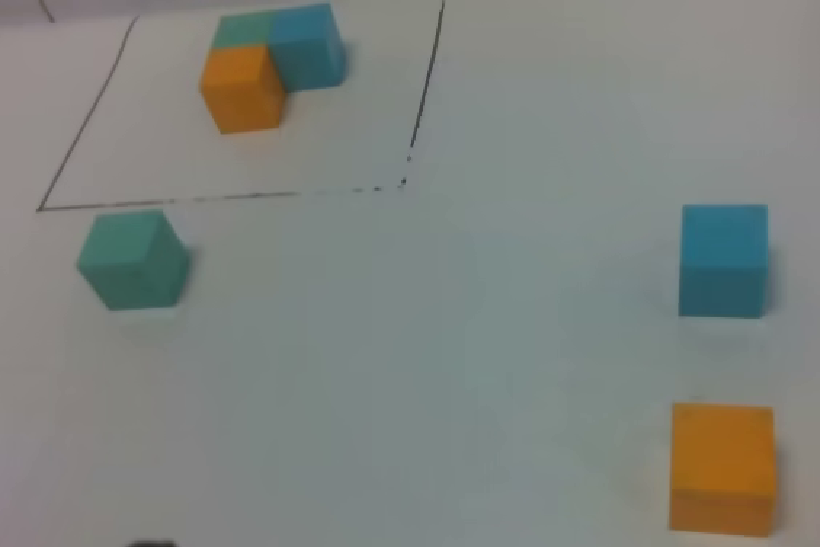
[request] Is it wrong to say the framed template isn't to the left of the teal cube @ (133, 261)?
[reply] no
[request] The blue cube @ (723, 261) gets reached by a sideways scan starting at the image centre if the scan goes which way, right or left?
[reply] right
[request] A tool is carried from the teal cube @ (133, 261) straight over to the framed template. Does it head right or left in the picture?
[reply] right
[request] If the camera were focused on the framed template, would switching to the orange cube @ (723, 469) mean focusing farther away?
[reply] no
